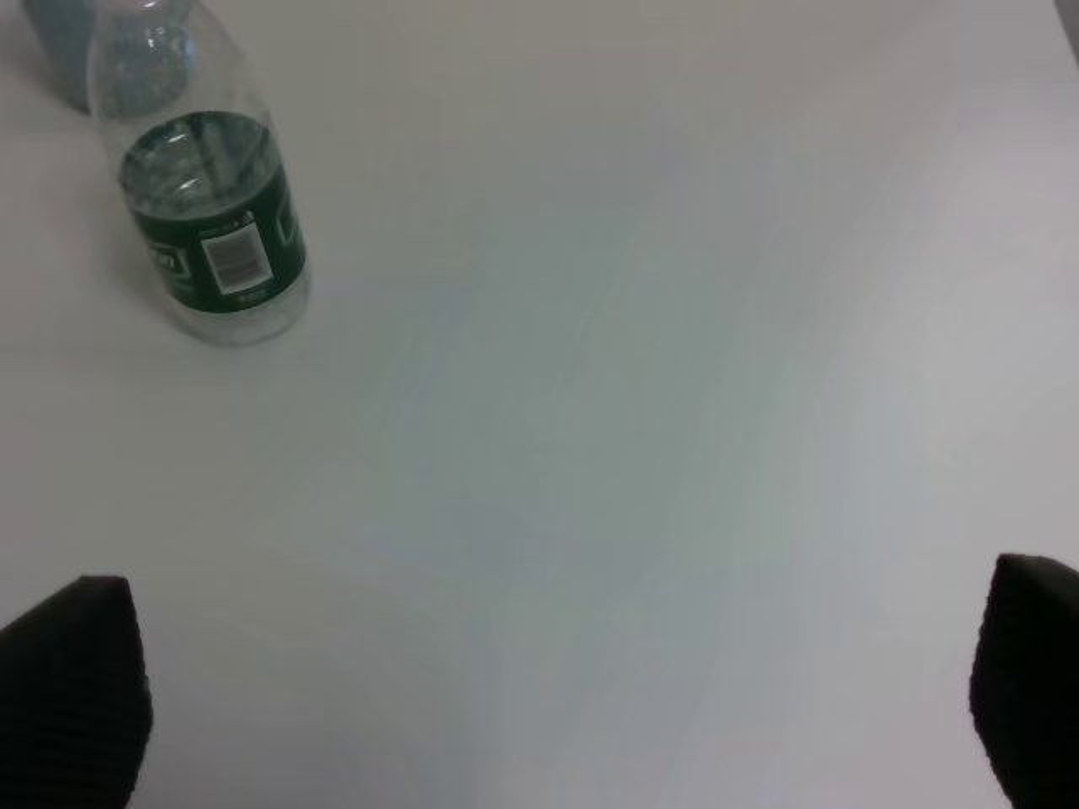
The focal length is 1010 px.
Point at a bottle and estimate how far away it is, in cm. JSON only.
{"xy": [211, 209], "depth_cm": 34.5}
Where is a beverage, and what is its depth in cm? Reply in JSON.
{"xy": [221, 319], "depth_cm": 38.9}
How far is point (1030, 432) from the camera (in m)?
0.387
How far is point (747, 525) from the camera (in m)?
0.362
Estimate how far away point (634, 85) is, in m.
0.507
